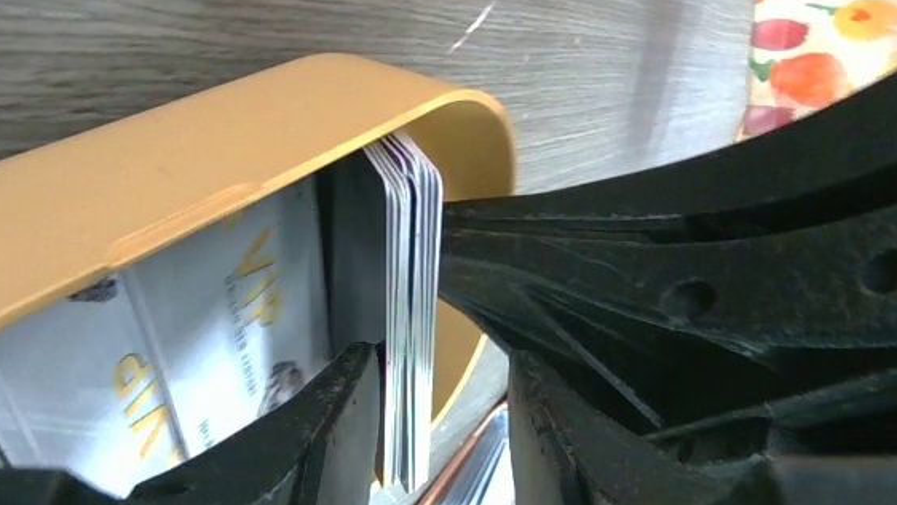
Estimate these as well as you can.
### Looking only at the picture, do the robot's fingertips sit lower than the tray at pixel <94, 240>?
yes

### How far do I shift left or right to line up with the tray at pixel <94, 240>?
left: 4.1 cm

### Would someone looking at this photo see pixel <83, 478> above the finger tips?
no

